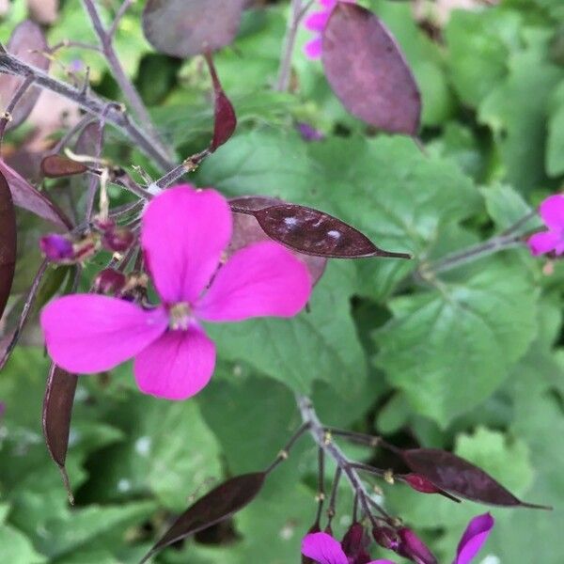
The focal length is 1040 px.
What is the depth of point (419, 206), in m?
0.34
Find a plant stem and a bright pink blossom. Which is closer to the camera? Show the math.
Plant stem: pixel (337, 457), depth ≈ 24.9 cm
Bright pink blossom: pixel (181, 295), depth ≈ 18.6 cm
Depths: 18.6 < 24.9
Closer: bright pink blossom
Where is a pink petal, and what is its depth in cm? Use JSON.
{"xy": [98, 331], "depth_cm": 17.7}
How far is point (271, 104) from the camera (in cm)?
30.0
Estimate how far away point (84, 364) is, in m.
0.18
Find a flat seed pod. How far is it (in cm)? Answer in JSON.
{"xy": [317, 232], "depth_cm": 19.4}
